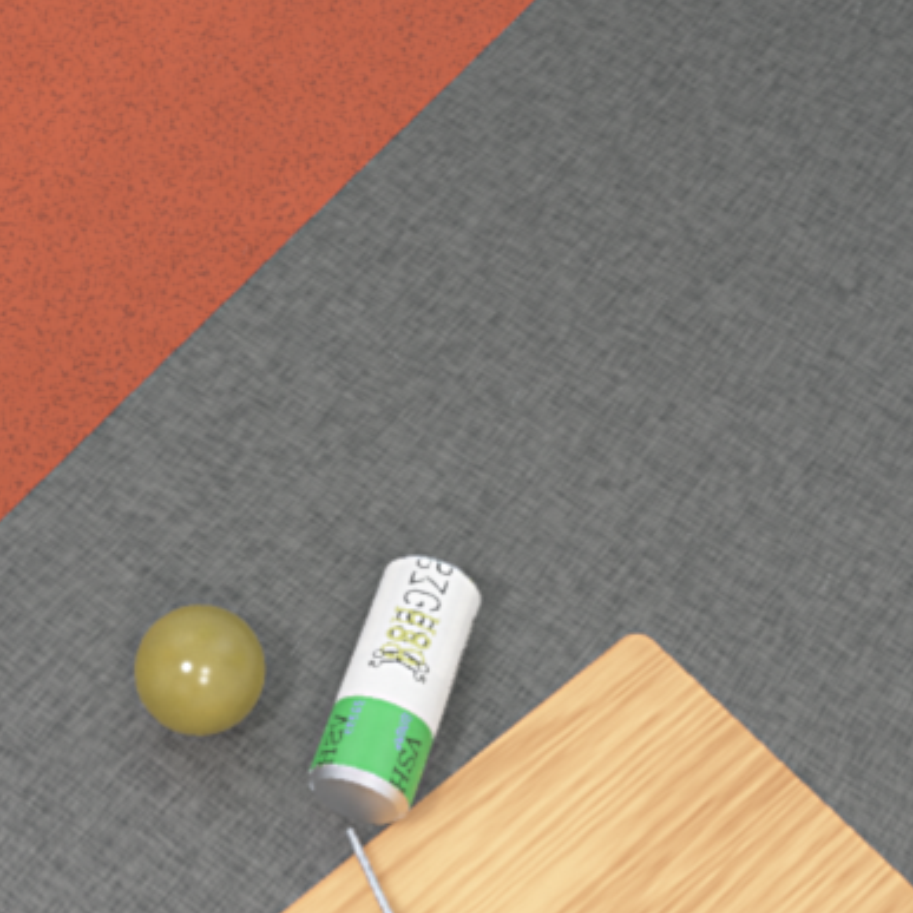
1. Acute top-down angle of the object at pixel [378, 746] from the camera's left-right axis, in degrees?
Around 73°
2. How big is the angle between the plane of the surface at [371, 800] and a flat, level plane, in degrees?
Around 89°
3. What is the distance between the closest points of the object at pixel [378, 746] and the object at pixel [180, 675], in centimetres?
Around 3.8 cm
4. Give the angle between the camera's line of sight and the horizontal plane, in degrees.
Around 56°
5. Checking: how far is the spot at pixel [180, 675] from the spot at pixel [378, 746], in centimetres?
Around 10.4 cm
